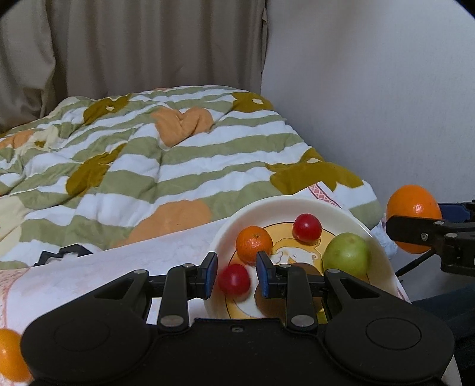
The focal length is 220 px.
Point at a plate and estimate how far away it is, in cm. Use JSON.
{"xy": [267, 205], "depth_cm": 23.8}
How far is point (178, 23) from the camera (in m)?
0.80
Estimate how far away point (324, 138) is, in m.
0.84
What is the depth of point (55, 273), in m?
0.19
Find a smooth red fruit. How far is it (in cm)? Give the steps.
Position in the image: (234, 281)
Endpoints: (226, 266), (242, 296)
Size in pixels = sqrt((242 - 226)^2 + (296 - 266)^2) = 34 px
Physical size: about 3.0 cm
Depth = focal length * physical size / size in pixels = 220 * 3.0 / 34 = 19.4 cm
